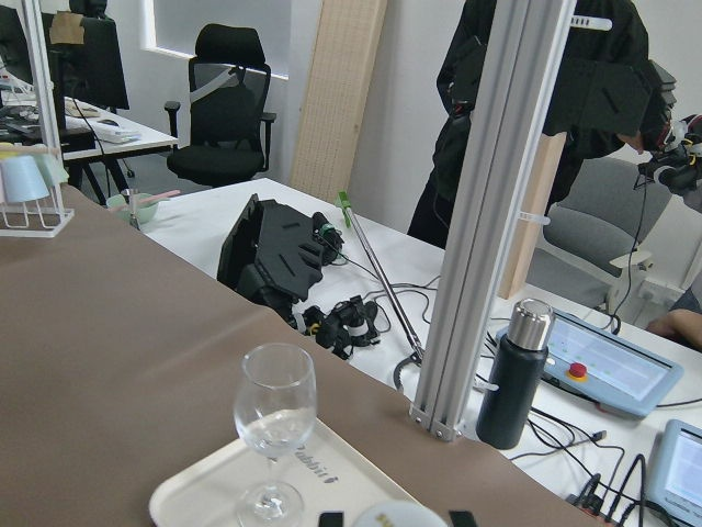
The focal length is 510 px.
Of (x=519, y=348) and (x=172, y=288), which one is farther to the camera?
(x=172, y=288)

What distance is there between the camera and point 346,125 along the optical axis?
274.9 centimetres

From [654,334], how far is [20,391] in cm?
124.5

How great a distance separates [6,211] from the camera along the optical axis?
1.10 metres

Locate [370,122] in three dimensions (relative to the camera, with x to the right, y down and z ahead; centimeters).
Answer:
(10.1, -78.8, 286.7)

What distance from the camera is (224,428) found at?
64.9cm

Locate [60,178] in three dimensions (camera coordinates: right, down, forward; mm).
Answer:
(-622, -178, 1081)

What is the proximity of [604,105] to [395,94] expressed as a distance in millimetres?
1873

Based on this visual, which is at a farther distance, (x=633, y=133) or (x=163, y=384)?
(x=633, y=133)

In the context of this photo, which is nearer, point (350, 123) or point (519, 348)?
point (519, 348)

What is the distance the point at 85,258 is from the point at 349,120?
6.389 feet

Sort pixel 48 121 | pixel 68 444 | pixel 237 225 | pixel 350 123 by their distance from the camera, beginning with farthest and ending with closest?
pixel 350 123, pixel 48 121, pixel 237 225, pixel 68 444

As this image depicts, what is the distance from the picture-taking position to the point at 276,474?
594 mm

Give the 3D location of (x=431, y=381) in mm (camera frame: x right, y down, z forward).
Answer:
(101, 153, 650)

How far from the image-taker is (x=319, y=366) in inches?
30.71

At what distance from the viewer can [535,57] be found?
0.46 m

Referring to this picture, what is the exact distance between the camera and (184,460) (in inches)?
23.63

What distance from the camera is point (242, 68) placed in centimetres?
311.7

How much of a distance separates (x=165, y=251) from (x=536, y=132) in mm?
825

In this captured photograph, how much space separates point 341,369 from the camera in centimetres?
77.6

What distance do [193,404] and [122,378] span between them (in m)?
0.12

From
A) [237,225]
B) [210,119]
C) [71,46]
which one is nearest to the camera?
[237,225]

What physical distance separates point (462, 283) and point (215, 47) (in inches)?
116.55
